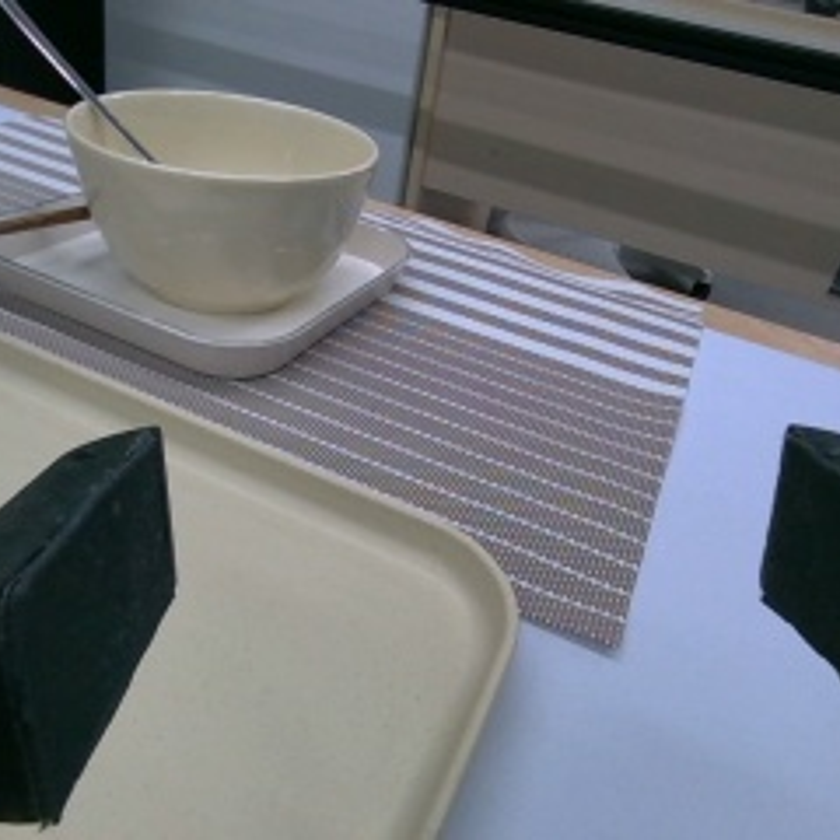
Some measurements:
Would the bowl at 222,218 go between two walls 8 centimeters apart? No
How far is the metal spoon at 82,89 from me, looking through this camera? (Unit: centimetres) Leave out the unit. 30.1
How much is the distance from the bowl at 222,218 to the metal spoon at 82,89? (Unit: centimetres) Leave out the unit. 9.7
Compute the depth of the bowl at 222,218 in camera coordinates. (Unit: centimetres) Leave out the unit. 26.4
